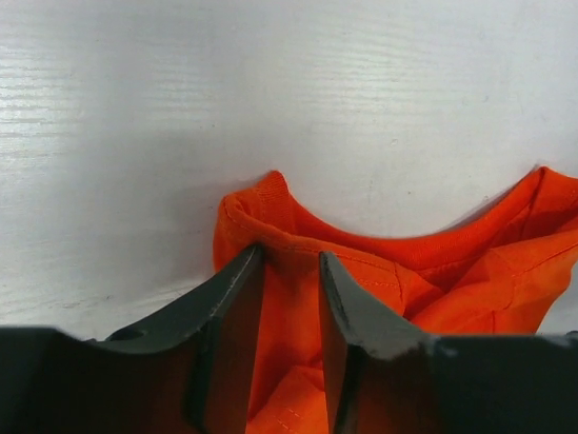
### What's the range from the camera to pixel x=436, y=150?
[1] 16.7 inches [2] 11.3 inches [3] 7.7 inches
3

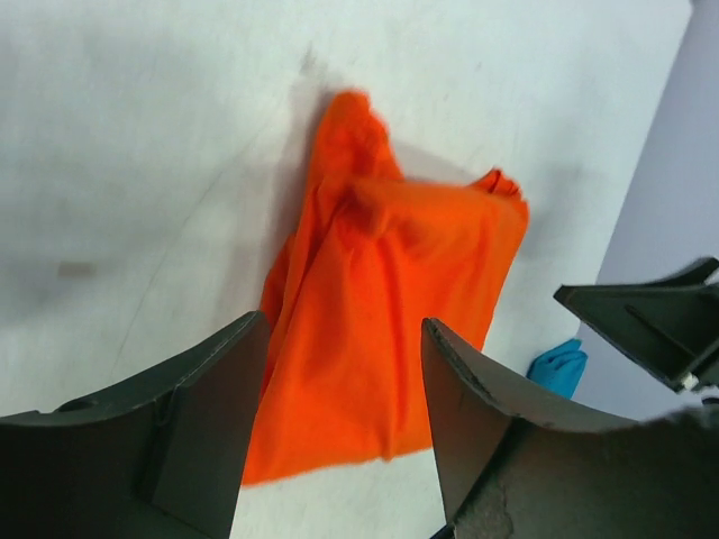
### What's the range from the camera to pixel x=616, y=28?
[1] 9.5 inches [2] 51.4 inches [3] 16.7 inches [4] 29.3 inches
3

